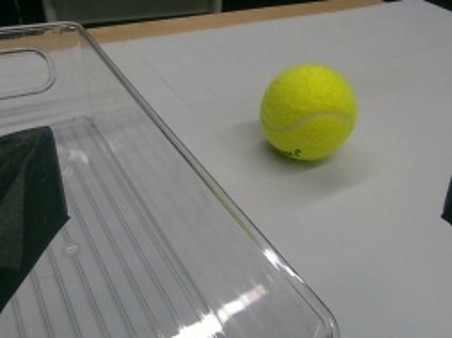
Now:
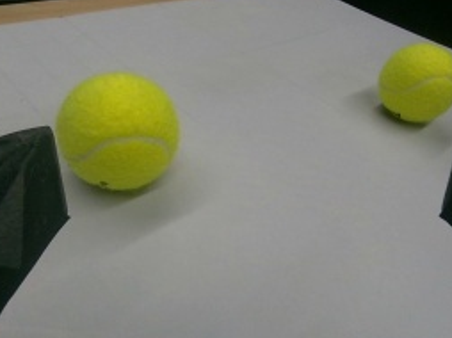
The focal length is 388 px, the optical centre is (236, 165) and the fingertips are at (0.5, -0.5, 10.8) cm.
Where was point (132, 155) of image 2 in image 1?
[328, 128]
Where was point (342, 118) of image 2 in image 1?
out of view
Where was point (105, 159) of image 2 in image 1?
[307, 129]
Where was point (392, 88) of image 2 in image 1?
out of view
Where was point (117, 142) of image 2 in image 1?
[319, 116]
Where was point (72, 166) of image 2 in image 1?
[271, 136]
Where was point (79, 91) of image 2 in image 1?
[286, 76]
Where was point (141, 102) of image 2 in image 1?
[336, 86]
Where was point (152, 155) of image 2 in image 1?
[340, 130]
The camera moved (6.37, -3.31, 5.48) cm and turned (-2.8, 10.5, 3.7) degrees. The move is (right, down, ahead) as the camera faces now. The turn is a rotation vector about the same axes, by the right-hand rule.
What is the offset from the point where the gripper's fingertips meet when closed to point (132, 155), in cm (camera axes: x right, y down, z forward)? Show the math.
Match in image 1: (328, 128)
Lens distortion: small
Without the rotation = (328, 128) rotated by (2.8, -10.5, -3.7) degrees = (252, 106)
Disparity in x = 252 - 132 = 120 px
Pixels from centre = 252 - 236 = 16 px
Depth = (focal length * move right - pixels from centre * move ahead) / disparity = (388 * 6.37 - 16 * 5.48) / 120 = (2471.56 - 87.68) / 120 = 2383.88 / 120 = 19.9 cm
Right of the camera = (x - centre x) * depth / focal length = (132 - 236) * 19.9 / 388 = -5.3 cm
Down from the camera = (y - centre y) * depth / focal length = (155 - 165) * 19.9 / 388 = -0.5 cm
Offset = (right, down, depth) - fingertips = (-5.3, -0.5, 19.9) - (0.5, -0.5, 10.8) = (-5.8, 0.0, 9.1) cm
Is that point where the fingertips would close? no
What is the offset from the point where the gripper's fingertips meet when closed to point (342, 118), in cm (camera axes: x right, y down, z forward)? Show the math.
Match in image 1: out of view, so can't triangulate
Estimated depth ~ 33.6 cm
Right of the camera = (x - centre x) * depth / focal length = (342 - 236) * 33.6 / 388 = 9.2 cm
Down from the camera = (y - centre y) * depth / focal length = (118 - 165) * 33.6 / 388 = -4.1 cm
Offset = (right, down, depth) - fingertips = (9.2, -4.1, 33.6) - (0.5, -0.5, 10.8) = (8.7, -3.6, 22.8) cm
Is that point where the fingertips would close? no
